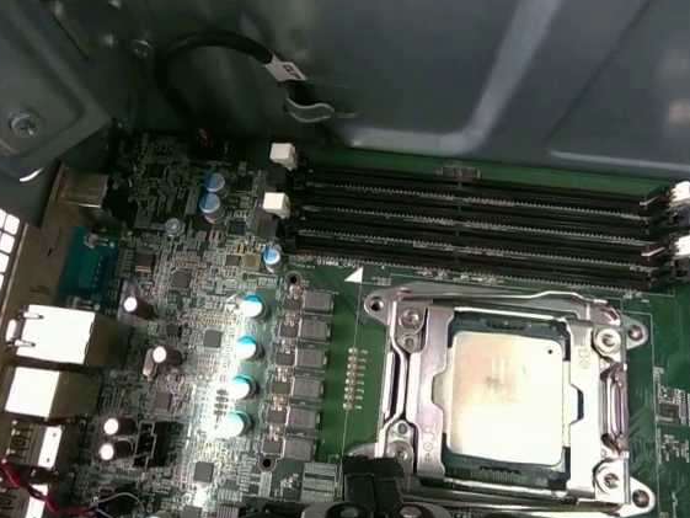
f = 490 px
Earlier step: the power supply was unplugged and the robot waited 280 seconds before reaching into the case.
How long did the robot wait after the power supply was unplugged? 280 seconds
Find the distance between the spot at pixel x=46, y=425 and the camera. 15.5 centimeters.
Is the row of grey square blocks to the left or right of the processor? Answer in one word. Left
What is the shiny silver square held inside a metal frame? It is a computer processor sitting in its socket.
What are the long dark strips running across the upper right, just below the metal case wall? Empty memory slots
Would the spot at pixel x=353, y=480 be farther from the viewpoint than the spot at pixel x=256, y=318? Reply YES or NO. NO.
